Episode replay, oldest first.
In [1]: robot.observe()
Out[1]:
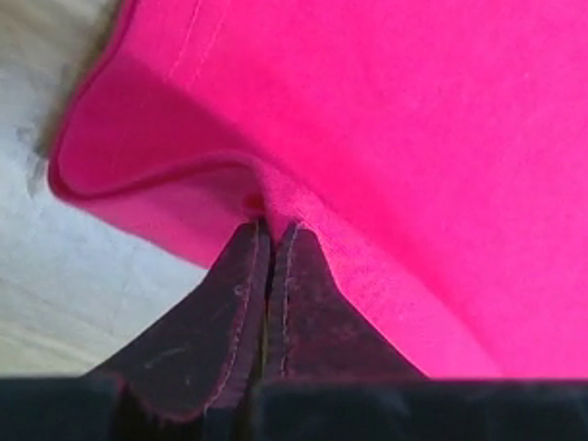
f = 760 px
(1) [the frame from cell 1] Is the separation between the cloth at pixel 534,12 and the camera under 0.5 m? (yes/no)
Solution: yes
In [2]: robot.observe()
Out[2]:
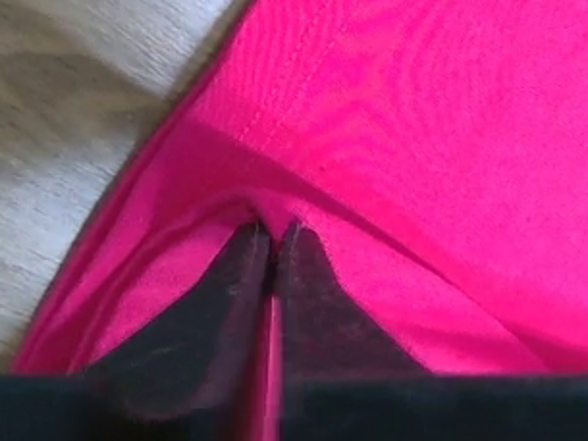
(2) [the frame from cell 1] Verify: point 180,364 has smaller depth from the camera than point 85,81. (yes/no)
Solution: yes
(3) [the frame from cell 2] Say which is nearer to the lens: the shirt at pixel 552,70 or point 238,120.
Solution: point 238,120
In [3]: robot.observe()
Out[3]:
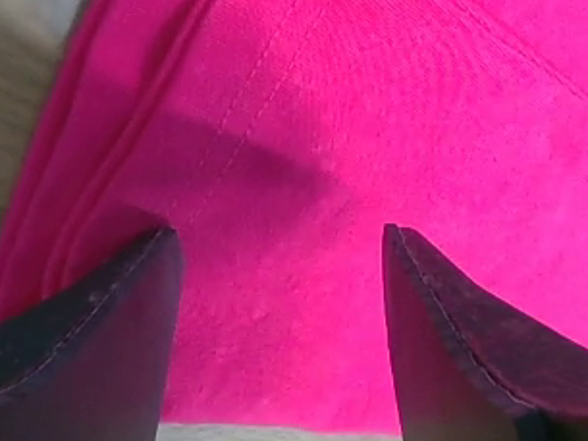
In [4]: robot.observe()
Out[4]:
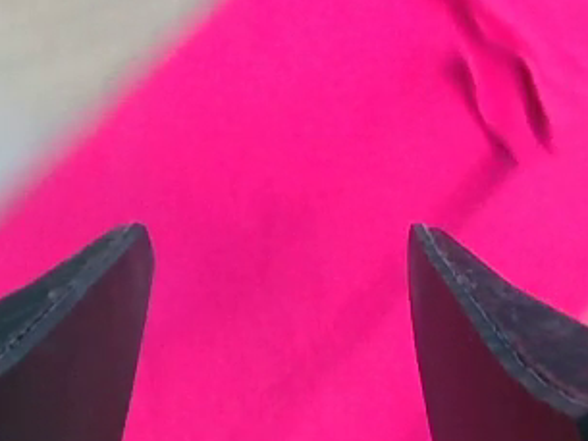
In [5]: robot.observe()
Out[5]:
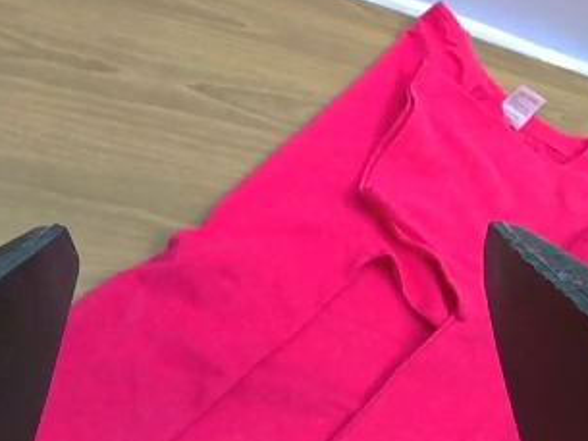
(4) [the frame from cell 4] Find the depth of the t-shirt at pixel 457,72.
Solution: approx. 0.368 m
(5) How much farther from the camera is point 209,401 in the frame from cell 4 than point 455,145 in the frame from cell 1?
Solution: 0.096 m
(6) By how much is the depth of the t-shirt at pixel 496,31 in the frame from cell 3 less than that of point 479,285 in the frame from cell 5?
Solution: 0.362 m
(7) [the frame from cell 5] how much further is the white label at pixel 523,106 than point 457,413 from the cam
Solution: approx. 0.146 m
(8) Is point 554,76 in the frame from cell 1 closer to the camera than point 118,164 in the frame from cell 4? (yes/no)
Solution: yes
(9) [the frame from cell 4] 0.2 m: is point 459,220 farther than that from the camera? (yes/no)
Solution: yes
